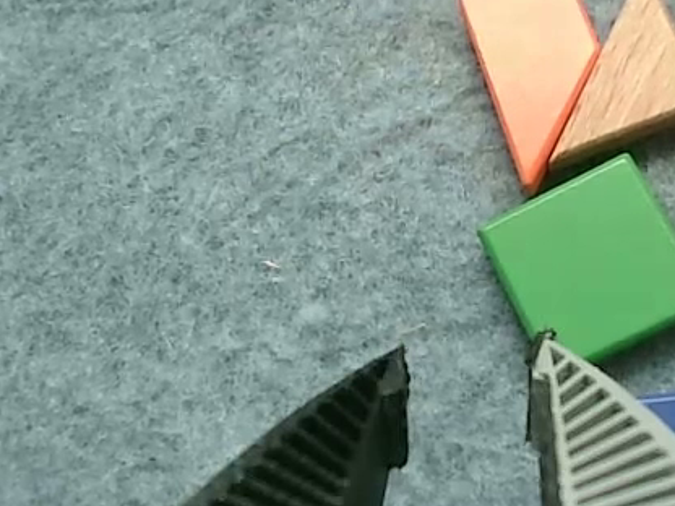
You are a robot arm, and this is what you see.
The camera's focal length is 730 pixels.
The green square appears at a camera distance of 146 millimetres.
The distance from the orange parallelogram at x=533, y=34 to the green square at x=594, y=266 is 53 millimetres.
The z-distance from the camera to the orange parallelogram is 159 millimetres.
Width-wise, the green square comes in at 35 millimetres.
